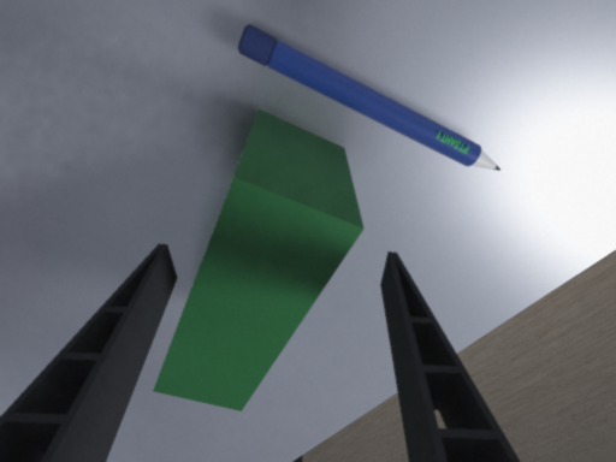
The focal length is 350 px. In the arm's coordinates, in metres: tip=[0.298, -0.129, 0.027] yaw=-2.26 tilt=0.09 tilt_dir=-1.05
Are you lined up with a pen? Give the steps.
Pen: pixel (360, 98)
Spot straight below the gripper: (284, 194)
Offset right in the image ≈ 0.028 m
Offset up in the image ≈ 0.045 m
Image right, in the arm's axes = (cos(yaw), sin(yaw)) = (cos(-2.26), sin(-2.26)) = (-0.636, -0.772)
Image up, in the arm's axes = (-sin(yaw), cos(yaw)) = (0.772, -0.636)
Move = offset right × image right + offset up × image up = 0.028 × (-0.636, -0.772) + 0.045 × (0.772, -0.636) = (0.017, -0.050) m
Goal = tip + move = (0.298, -0.129) + (0.017, -0.050) = (0.315, -0.179) m
Length of the move = √(0.017² + (-0.050)²) = 0.053 m
Lined up (within 0.02 m)? 0.053 ≥ 0.02, so no
